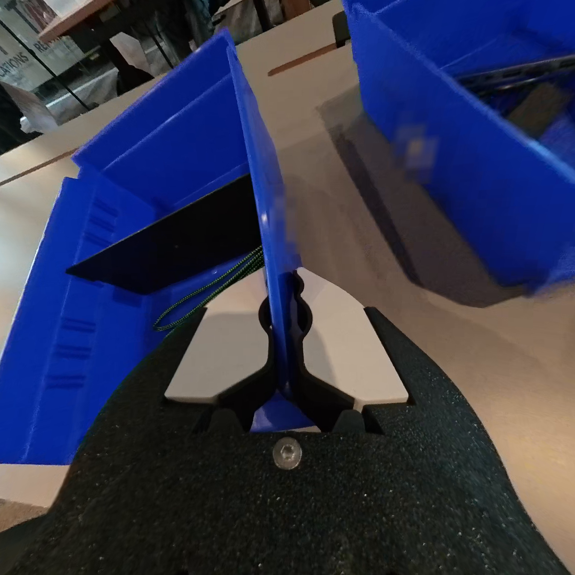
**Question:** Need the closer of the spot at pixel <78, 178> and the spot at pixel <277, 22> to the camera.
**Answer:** The spot at pixel <78, 178>

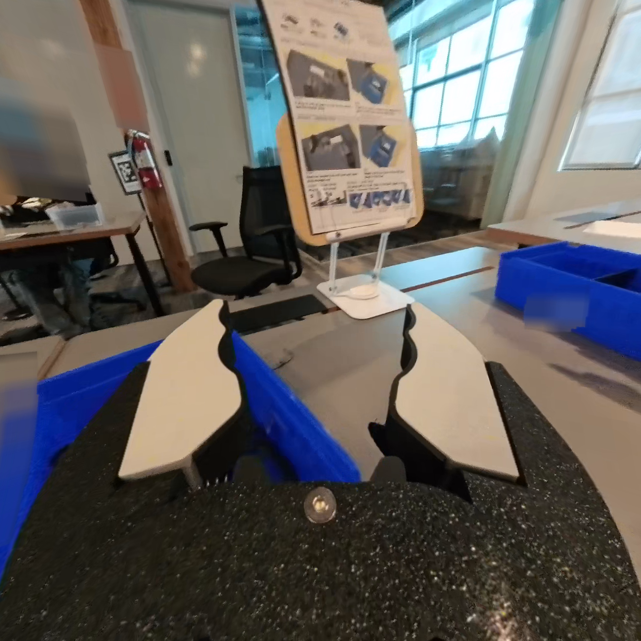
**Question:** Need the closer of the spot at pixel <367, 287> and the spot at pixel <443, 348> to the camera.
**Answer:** The spot at pixel <443, 348>

